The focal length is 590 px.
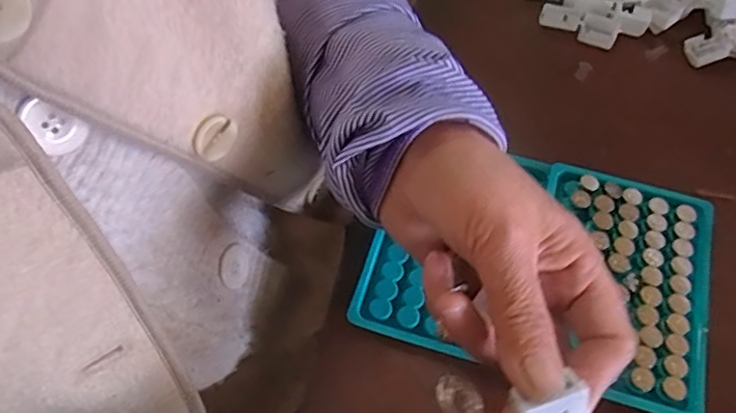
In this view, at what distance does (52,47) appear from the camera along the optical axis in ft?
0.682

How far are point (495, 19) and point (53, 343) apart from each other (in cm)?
36.2

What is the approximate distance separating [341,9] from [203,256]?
15.0 centimetres

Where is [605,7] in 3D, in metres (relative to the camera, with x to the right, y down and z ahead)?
(0.171, -0.144, 0.421)

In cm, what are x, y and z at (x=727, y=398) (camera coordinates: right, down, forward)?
(18.6, 9.9, 30.3)

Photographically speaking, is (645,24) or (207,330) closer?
(207,330)

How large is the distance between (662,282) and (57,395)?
0.299 m

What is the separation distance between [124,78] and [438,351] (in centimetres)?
20.0

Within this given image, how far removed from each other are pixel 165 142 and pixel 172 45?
4.1 cm

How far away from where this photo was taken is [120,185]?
0.827 ft

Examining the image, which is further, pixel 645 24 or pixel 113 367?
pixel 645 24

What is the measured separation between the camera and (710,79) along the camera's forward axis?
16.23 inches

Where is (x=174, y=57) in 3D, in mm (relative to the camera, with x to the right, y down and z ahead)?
(-81, -62, 245)

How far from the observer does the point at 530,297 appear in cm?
22.4

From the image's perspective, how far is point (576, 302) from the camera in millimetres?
248

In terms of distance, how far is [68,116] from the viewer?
0.745ft

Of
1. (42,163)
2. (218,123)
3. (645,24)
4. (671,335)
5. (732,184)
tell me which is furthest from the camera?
(645,24)

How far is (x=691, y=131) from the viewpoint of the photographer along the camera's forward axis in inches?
15.40

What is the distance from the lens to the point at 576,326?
0.818ft

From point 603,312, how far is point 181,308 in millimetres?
199

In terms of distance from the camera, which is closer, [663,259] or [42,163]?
[42,163]

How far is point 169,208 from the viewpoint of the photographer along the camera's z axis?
281 millimetres

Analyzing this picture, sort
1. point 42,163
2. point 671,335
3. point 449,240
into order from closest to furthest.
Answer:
1. point 42,163
2. point 449,240
3. point 671,335
